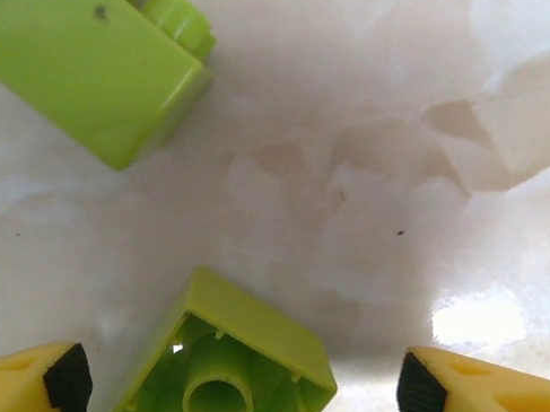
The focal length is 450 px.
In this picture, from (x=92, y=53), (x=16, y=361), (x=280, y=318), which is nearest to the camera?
(x=92, y=53)

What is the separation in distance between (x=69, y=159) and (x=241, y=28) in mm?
44

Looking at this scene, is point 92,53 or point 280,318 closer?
point 92,53

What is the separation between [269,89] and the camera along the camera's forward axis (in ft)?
0.29

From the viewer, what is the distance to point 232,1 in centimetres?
8.6

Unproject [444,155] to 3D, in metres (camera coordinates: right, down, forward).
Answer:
(0.035, -0.011, 0.096)

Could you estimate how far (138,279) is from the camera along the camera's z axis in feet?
0.32

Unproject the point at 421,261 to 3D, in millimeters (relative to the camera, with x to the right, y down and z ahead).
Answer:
(32, 12, 101)

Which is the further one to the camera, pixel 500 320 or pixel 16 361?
pixel 500 320

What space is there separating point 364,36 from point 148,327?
0.08 m

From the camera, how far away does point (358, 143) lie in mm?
94

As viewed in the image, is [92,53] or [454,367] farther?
[454,367]

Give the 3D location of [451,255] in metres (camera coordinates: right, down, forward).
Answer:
(0.039, 0.011, 0.101)

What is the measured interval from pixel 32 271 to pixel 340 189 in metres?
0.07

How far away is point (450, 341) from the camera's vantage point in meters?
0.11

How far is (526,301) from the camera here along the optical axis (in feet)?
0.34

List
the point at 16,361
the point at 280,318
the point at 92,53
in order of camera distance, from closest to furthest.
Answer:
1. the point at 92,53
2. the point at 16,361
3. the point at 280,318

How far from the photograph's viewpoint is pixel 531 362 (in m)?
0.11

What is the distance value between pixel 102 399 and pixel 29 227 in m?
0.04

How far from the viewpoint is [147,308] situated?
0.324 feet

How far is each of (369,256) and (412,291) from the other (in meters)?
0.01

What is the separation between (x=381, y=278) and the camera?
101 mm

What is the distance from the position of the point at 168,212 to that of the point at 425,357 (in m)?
0.06
